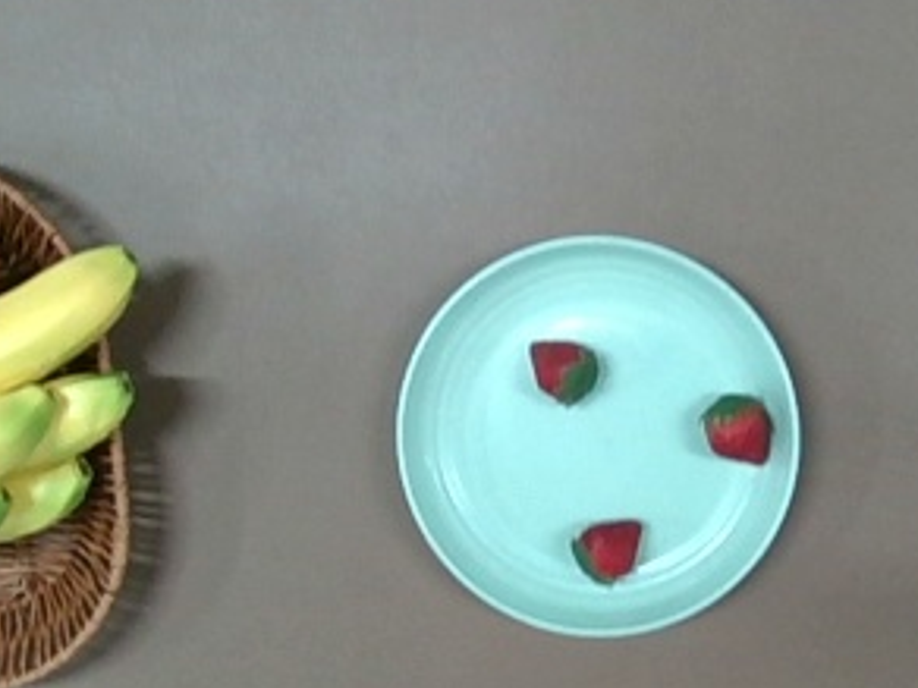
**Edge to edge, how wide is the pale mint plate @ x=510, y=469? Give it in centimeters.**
Roughly 19.9 centimeters

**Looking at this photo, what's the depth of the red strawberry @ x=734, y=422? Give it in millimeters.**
Roughly 586 millimeters

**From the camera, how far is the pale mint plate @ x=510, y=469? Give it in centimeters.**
Roughly 62.6 centimeters

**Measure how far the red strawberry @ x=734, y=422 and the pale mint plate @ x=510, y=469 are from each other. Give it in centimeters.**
Roughly 12.0 centimeters

